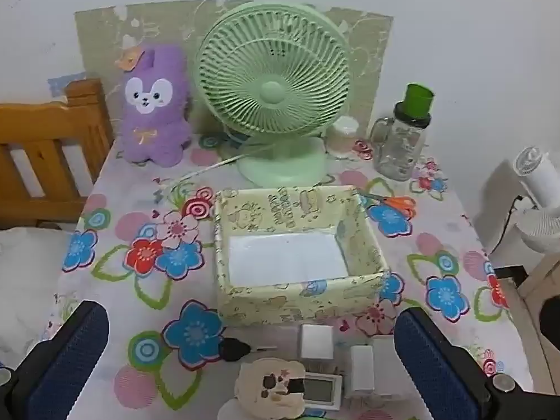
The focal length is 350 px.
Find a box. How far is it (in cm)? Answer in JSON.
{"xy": [283, 221], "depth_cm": 50.8}
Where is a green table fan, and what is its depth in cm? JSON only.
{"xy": [268, 70], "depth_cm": 41.0}
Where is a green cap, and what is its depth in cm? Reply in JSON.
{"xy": [417, 97], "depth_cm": 52.7}
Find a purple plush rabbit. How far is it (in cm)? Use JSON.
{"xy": [156, 130], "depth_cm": 60.3}
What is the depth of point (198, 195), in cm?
60.0
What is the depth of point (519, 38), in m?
0.541
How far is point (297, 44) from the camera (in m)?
0.380
